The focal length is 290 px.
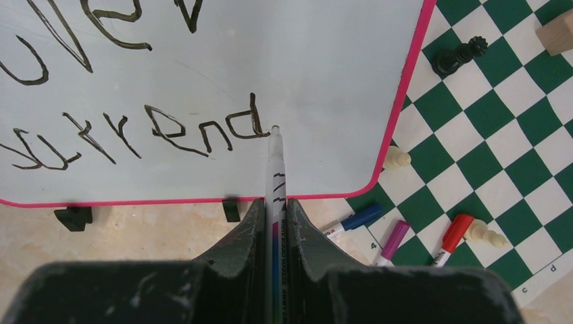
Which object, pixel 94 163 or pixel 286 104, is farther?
pixel 94 163

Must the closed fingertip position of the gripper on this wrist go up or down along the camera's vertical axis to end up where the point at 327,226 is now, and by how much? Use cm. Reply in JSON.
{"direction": "down", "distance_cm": 4.3}

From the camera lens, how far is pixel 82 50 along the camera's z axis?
161 millimetres

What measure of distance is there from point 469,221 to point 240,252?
285mm

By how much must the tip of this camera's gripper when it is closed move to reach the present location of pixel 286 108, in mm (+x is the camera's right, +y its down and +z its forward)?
(4, -58, 47)

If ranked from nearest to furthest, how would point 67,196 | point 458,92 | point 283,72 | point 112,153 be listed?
point 283,72 → point 112,153 → point 67,196 → point 458,92

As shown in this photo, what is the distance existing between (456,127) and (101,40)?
12.03 inches

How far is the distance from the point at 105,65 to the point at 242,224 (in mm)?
137

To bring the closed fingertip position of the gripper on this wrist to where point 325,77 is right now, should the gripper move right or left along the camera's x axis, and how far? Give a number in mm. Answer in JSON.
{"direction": "right", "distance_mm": 28}

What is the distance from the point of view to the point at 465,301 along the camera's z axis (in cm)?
3.1

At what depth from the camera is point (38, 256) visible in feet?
0.981

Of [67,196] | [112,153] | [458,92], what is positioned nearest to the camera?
[112,153]

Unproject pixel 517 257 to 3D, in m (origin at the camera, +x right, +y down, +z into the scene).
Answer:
(0.242, 0.098, 0.302)

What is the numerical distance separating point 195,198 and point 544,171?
351 mm

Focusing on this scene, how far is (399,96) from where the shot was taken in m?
0.189

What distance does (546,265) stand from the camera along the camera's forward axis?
30.4 centimetres

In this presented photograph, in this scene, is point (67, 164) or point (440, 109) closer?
point (67, 164)

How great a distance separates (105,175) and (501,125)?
37.5cm

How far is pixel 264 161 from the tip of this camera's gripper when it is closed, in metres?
0.090

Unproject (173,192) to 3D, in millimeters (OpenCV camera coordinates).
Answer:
(-103, 25, 264)

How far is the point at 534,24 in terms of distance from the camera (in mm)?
287

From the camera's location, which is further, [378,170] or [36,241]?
[36,241]

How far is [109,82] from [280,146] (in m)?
0.112

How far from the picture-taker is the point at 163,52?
16.3cm

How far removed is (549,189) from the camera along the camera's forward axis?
0.298m

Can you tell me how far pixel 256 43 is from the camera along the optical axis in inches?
6.34

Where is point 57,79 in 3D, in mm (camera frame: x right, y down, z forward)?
(-139, -51, 175)
